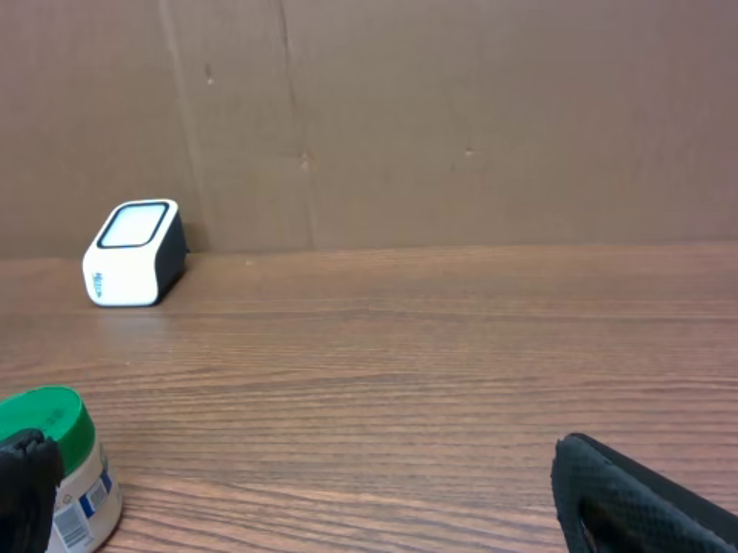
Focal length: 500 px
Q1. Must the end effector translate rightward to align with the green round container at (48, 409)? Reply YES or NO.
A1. NO.

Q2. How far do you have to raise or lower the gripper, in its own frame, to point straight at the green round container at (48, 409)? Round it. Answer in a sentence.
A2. The up/down offset of the green round container at (48, 409) from the tool axis, in the end effector's frame, is 11 cm down.

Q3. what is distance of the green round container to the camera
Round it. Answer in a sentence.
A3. Looking through the camera, the green round container is about 28 cm away.

